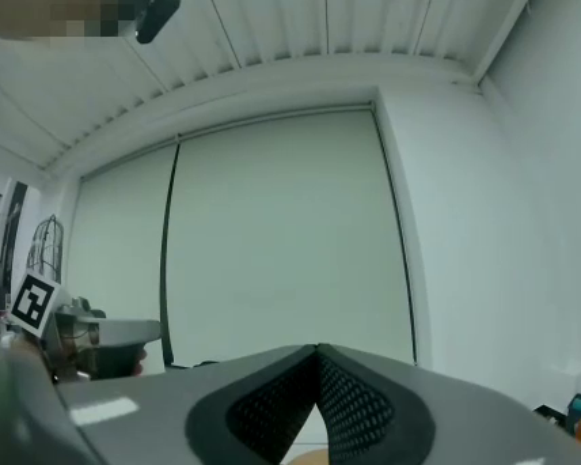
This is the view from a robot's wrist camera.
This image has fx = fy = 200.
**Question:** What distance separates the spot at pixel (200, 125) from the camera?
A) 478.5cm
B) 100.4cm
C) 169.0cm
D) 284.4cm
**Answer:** C) 169.0cm

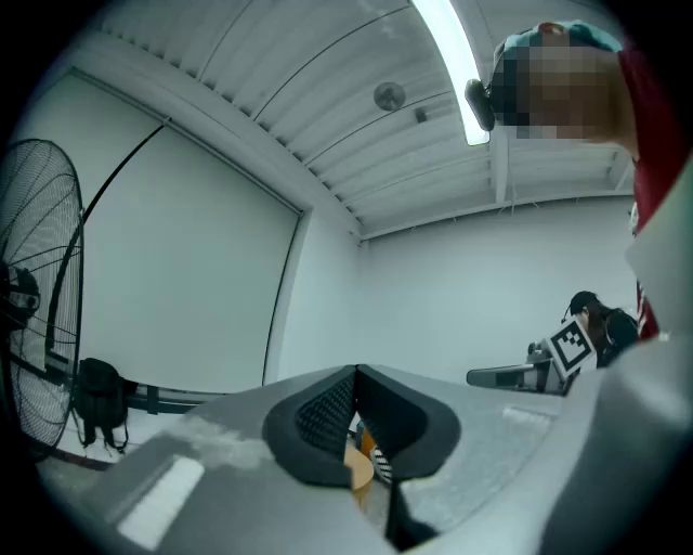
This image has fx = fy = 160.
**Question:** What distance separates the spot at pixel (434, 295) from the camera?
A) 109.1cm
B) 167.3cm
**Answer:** B) 167.3cm

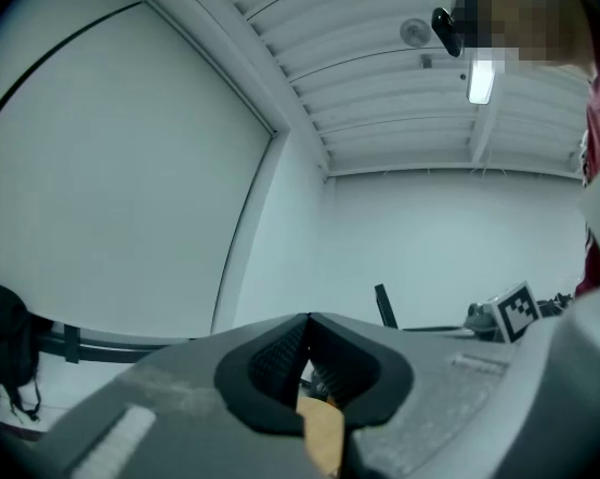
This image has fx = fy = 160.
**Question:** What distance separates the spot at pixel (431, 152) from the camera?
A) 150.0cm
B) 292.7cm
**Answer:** A) 150.0cm

